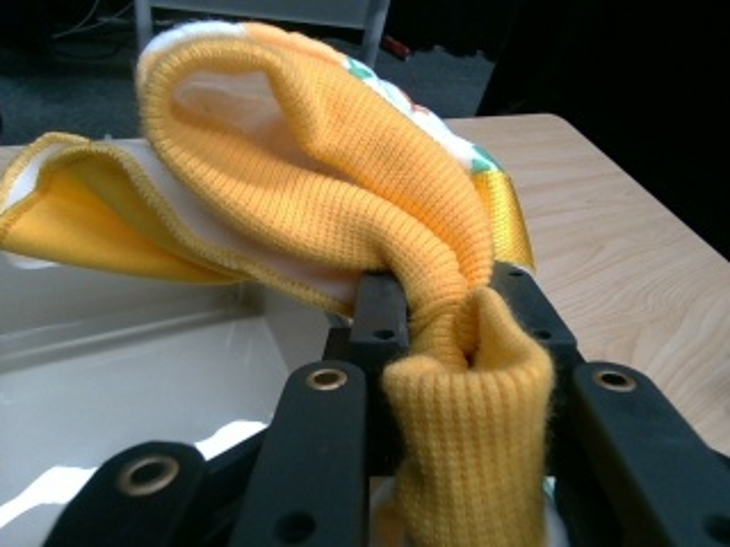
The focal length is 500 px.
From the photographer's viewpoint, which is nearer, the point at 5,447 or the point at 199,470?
the point at 199,470

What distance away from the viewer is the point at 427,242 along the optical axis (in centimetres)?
9.7

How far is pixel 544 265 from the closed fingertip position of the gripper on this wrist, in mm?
377

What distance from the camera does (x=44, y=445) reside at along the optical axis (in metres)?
0.26

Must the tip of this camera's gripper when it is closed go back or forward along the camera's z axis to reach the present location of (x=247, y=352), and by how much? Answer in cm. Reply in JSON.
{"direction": "forward", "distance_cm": 20.6}

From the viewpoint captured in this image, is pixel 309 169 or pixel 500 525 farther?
pixel 309 169

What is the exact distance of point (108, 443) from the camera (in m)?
0.26

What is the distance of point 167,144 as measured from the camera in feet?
0.31

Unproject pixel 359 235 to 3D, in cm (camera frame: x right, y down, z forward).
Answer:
(-0.1, -0.8, 10.0)

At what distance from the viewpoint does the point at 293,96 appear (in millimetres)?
92

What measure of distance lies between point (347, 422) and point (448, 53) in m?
2.63

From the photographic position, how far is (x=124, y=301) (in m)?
0.30

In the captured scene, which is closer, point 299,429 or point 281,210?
point 299,429

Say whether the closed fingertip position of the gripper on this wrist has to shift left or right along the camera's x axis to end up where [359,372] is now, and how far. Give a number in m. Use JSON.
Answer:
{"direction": "left", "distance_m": 0.017}

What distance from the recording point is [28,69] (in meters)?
1.50

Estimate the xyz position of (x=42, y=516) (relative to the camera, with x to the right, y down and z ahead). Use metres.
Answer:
(-0.149, 0.113, 0.236)

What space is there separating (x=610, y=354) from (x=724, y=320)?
172mm

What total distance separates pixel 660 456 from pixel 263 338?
0.29 metres

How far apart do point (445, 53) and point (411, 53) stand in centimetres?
22.8

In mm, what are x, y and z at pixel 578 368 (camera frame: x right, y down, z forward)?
(32, 14, 73)

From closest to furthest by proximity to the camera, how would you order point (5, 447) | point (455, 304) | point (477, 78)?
1. point (455, 304)
2. point (5, 447)
3. point (477, 78)

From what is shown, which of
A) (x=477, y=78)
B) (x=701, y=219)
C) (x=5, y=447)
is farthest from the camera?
(x=477, y=78)

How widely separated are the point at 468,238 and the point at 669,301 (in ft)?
1.52

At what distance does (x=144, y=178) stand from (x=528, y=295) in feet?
0.27

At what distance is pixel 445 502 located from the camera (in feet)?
0.22

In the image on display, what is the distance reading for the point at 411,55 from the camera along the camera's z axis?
227.4 cm

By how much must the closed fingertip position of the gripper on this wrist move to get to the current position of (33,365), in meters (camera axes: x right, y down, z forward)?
(-0.197, 0.043, 0.166)
